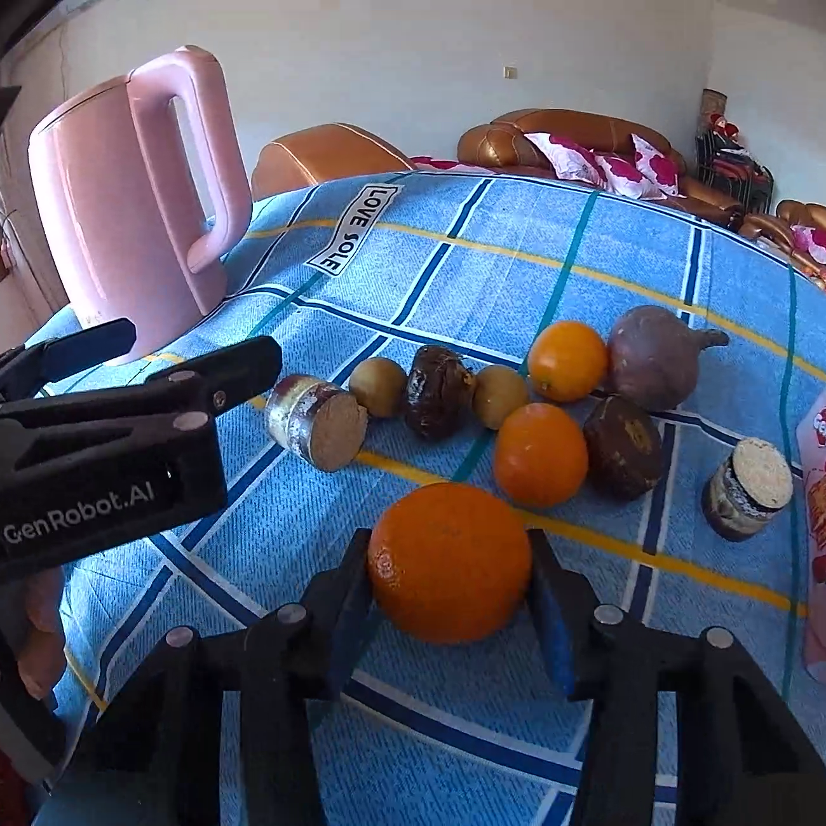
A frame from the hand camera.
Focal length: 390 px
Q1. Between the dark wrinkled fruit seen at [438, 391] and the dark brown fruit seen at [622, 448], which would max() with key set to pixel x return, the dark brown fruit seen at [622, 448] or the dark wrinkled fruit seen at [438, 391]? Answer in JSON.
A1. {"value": "the dark brown fruit"}

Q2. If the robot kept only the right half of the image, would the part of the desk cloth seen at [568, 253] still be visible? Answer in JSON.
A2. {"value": "yes"}

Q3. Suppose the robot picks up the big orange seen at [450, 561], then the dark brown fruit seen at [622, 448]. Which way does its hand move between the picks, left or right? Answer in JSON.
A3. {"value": "right"}

